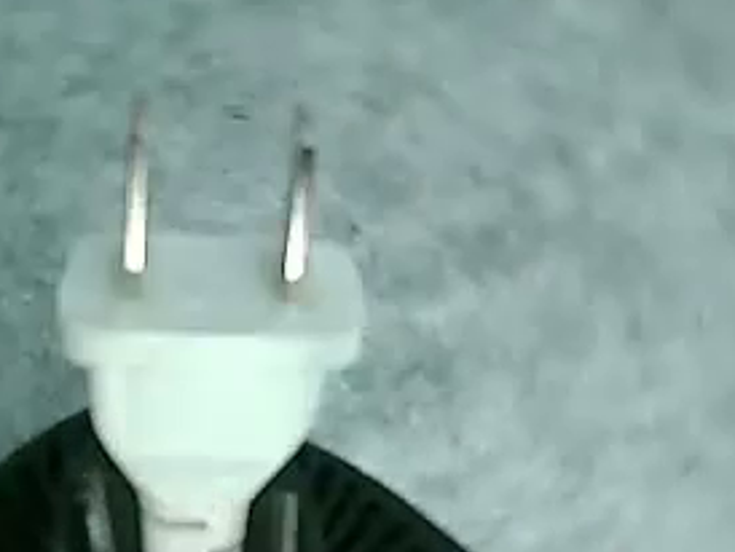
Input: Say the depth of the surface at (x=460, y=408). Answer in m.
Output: about 0.213 m
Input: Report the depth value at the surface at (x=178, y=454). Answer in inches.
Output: about 4.4 in
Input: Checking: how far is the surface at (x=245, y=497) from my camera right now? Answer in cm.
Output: about 11.7 cm
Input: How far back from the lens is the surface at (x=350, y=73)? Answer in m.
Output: about 0.173 m
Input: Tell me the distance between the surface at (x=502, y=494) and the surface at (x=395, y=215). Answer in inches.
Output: about 2.6 in
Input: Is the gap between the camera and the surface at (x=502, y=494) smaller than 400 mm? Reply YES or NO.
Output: YES
